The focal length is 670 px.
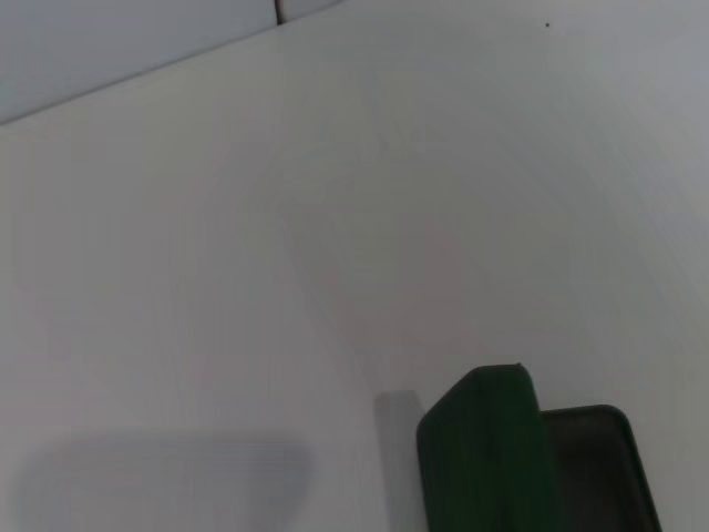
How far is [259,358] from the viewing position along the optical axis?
281 mm

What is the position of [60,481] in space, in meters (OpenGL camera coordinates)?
(-0.109, -0.081, -0.260)

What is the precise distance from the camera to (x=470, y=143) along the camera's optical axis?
1.088 ft

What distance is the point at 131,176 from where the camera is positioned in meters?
0.327

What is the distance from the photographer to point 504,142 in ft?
1.088

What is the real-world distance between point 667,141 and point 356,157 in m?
0.151

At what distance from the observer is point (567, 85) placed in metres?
0.347

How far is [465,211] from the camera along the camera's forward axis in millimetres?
313

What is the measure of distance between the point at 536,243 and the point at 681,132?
0.099m

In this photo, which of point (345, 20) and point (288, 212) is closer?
point (288, 212)

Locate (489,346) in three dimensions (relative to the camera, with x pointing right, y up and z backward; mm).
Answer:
(59, -32, -282)

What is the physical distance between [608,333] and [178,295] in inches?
7.24

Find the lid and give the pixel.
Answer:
(482, 454)

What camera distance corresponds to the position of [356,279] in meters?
0.298

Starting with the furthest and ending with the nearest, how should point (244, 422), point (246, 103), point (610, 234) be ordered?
point (246, 103) → point (610, 234) → point (244, 422)

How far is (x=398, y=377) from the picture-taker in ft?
0.907

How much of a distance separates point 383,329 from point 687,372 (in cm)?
12.3

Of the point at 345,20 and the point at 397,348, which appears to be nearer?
the point at 397,348
